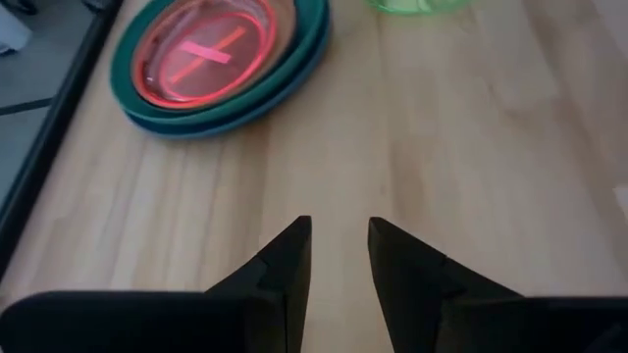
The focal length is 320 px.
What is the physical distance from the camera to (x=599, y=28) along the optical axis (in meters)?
0.267

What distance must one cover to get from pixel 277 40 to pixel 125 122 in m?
0.209

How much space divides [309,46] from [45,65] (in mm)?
2875

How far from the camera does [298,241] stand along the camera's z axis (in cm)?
8.3

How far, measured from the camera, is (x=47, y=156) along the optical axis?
1.221 ft

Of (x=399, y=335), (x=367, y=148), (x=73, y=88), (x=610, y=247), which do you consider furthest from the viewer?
(x=73, y=88)

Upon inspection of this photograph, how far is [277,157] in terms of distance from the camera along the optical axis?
0.958ft

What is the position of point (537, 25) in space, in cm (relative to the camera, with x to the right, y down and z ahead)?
(20.0, -14.0, 28.4)

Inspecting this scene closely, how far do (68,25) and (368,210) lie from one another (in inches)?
126.86

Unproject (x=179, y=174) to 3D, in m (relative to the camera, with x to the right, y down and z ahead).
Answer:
(-0.136, -0.006, 0.314)

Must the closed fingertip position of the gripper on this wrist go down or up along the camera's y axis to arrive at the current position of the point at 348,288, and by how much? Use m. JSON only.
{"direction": "down", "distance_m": 0.059}

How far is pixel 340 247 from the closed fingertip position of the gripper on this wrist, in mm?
135

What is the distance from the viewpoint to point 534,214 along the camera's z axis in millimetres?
216

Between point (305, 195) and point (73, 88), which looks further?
point (73, 88)

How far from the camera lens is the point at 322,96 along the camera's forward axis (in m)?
0.310

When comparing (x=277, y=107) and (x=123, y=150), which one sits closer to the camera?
(x=277, y=107)

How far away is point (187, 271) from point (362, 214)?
152 millimetres

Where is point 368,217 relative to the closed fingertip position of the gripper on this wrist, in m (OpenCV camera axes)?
(0.030, 0.010, 0.136)

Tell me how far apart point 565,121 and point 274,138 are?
0.782 feet

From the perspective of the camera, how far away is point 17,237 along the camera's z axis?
33.1 cm

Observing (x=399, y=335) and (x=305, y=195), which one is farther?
(x=305, y=195)

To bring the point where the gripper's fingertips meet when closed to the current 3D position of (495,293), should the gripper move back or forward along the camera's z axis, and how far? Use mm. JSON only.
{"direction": "back", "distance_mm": 51}

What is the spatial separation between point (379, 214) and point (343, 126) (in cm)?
9.0

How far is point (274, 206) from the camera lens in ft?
0.887

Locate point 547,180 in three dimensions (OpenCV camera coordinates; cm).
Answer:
(16.4, 0.1, 22.4)

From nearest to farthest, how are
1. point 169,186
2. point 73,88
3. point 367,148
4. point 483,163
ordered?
point 483,163, point 367,148, point 169,186, point 73,88

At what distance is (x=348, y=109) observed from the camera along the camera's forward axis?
296mm
